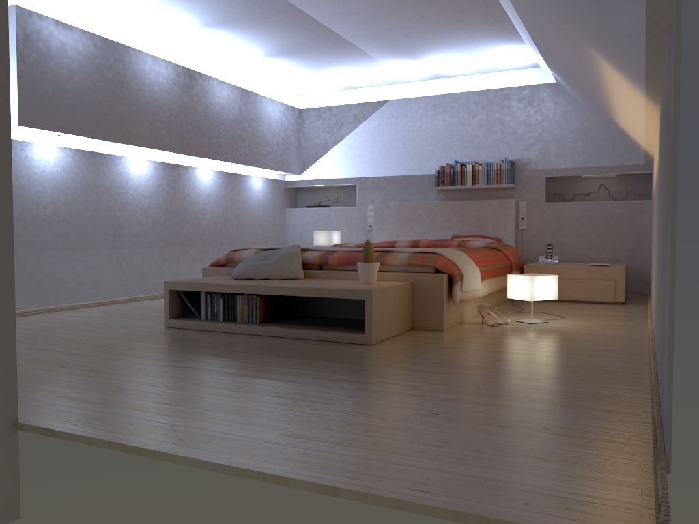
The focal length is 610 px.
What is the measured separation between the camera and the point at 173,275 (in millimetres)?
5985

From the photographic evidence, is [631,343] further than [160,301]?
No

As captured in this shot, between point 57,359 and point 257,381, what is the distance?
1.14m

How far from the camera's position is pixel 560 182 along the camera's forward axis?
6.63 m

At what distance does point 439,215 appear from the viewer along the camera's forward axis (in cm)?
683

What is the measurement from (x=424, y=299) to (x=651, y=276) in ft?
7.39

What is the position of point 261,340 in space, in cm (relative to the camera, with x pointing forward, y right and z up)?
(348, -51, -45)

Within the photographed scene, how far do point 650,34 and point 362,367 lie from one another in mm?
1743

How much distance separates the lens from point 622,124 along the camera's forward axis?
4.77 metres

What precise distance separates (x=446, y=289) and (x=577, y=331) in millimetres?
869

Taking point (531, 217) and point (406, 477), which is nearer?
point (406, 477)

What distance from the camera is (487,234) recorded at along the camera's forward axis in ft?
21.7

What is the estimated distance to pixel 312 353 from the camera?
3.12m

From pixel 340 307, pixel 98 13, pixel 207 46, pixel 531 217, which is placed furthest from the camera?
pixel 531 217

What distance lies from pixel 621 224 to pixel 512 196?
1133mm

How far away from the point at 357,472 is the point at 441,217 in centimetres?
547

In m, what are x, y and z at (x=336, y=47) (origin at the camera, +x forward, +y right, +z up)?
(5.72, -0.13, 2.03)

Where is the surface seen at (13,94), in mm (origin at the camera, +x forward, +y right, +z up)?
(4245, -2358, 1175)

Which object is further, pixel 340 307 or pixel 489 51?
pixel 489 51

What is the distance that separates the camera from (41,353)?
3105 millimetres

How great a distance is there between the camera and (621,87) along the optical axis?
3422 millimetres

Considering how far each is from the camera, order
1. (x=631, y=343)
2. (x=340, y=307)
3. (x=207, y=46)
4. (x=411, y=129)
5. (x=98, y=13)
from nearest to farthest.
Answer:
(x=631, y=343) → (x=340, y=307) → (x=98, y=13) → (x=207, y=46) → (x=411, y=129)

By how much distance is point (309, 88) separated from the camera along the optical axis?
7311 millimetres
